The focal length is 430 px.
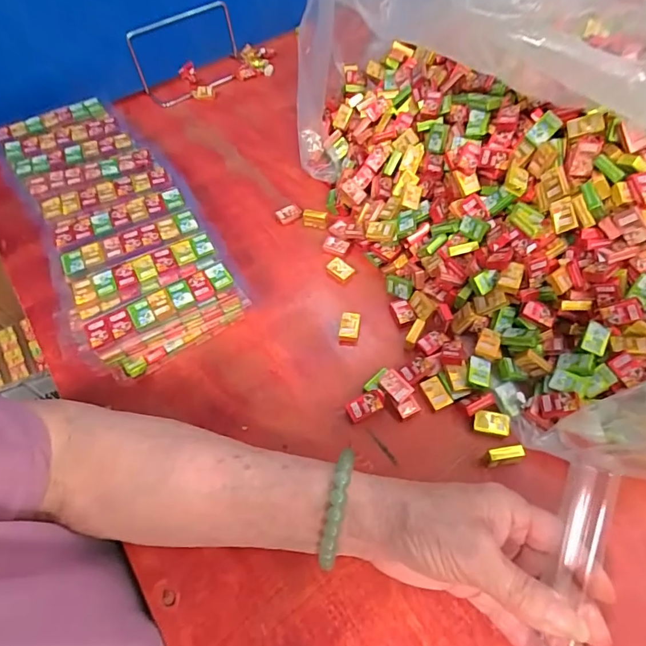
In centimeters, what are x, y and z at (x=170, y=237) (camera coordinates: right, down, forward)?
(-14.0, -7.9, 40.5)

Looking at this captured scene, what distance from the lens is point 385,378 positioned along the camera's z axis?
13.50 inches

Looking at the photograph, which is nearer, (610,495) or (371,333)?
(610,495)

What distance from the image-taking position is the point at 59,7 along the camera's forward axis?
1.726 feet

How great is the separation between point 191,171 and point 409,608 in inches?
18.86

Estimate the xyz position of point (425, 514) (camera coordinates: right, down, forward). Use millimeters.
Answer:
(56, 104, 236)

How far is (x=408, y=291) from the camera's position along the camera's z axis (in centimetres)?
39.0

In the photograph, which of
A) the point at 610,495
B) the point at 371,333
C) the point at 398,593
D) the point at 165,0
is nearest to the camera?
the point at 610,495

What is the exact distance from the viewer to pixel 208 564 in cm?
29.7

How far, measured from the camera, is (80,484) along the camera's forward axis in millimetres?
270

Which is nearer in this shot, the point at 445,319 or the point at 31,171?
the point at 445,319

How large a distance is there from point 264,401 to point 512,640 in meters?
0.224

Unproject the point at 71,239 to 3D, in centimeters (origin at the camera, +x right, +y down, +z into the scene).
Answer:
(-23.1, -7.8, 41.1)

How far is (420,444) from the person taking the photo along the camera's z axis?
0.331 meters

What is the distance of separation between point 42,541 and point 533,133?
44.9 centimetres

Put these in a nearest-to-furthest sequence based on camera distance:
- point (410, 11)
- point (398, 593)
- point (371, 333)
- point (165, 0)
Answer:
point (398, 593) → point (371, 333) → point (410, 11) → point (165, 0)

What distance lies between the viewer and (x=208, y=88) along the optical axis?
610mm

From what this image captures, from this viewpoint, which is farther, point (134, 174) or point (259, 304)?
point (134, 174)

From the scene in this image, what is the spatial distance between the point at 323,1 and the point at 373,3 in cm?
5.8

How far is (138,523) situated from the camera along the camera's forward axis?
0.276 meters

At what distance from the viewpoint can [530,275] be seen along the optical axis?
33.6 cm

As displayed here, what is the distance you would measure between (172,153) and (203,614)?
48.8 centimetres

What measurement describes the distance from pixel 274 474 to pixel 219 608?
9.7 centimetres
